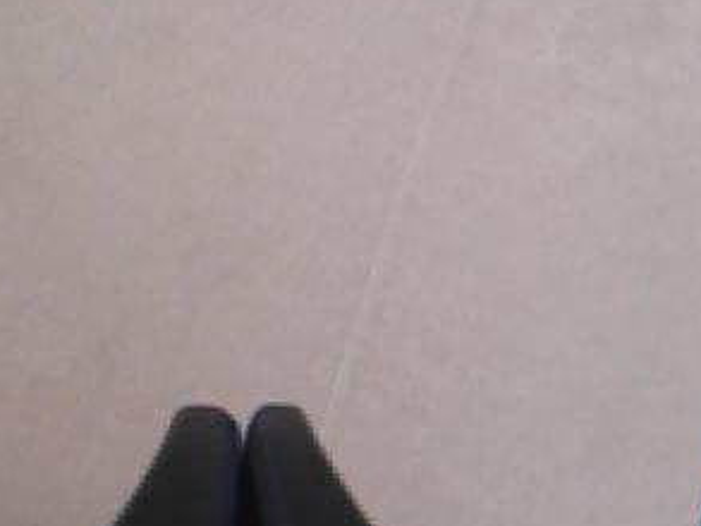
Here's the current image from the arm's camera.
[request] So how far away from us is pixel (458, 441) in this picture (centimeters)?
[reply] About 31.9 cm
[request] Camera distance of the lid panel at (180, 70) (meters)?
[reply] About 0.311 m
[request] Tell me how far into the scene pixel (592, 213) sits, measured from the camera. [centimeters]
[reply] About 33.1 cm
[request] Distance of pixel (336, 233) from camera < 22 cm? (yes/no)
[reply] No
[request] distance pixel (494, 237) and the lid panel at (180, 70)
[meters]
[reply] About 0.096 m
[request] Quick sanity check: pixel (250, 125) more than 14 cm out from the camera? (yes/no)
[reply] Yes
